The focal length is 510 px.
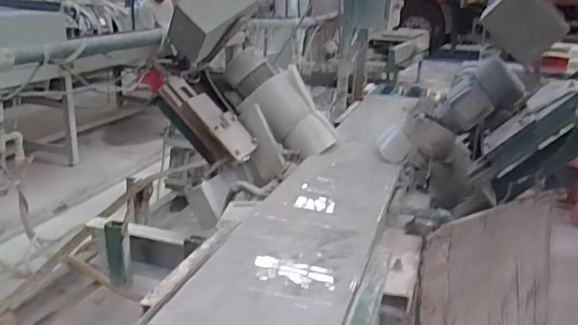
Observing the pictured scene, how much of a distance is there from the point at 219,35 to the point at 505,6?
79.2 centimetres

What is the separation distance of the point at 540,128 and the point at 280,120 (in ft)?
2.510

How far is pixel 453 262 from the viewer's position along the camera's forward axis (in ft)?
4.126

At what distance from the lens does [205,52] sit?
5.080ft

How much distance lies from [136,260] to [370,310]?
0.883 metres

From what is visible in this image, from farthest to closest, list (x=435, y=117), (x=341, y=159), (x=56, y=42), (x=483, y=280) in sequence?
(x=56, y=42), (x=341, y=159), (x=435, y=117), (x=483, y=280)

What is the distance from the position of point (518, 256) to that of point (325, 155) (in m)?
0.620

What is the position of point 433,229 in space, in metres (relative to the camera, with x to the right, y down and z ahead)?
(0.357, 0.166, 1.271)

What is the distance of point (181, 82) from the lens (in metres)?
1.558

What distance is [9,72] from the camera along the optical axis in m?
1.925

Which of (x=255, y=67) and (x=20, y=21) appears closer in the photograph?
(x=255, y=67)

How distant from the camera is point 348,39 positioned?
85.25 inches

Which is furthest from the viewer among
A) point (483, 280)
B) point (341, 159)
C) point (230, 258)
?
point (341, 159)

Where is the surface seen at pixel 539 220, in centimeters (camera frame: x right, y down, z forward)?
(68.5, 15.9, 140.5)

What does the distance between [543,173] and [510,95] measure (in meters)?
0.260

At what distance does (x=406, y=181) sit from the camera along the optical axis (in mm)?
1485

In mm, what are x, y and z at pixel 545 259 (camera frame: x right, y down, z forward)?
(725, 274, 1452)

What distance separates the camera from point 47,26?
2.013m

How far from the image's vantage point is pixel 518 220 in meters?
1.359

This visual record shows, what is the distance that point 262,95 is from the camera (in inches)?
64.57

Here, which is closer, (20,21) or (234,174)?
(234,174)

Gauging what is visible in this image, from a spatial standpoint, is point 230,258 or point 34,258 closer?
point 230,258

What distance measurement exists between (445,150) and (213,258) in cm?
83.1
